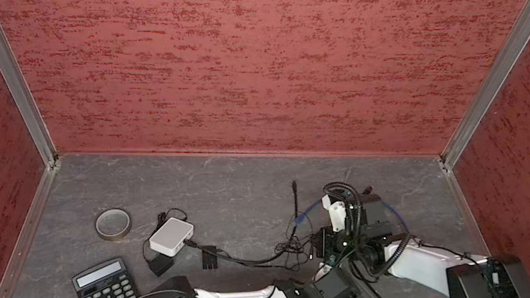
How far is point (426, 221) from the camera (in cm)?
110.5
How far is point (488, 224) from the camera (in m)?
1.11
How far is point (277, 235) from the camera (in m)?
1.07
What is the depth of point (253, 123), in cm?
118.2
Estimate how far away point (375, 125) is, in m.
1.19
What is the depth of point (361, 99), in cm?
111.7
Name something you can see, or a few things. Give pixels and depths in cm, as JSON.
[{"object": "black power adapter with cable", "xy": [158, 264], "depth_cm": 98.6}, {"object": "brown tape roll", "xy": [111, 224], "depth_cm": 108.1}]
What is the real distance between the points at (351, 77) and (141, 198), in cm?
63.5
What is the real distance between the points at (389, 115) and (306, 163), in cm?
26.4
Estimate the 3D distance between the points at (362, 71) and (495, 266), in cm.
64.6
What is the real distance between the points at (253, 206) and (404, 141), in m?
0.51
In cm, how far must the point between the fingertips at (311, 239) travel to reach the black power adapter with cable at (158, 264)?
36.5
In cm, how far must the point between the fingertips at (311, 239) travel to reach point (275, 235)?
11.5
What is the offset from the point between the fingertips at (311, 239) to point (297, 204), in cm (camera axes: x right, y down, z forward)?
-1.1, -8.1, 14.2
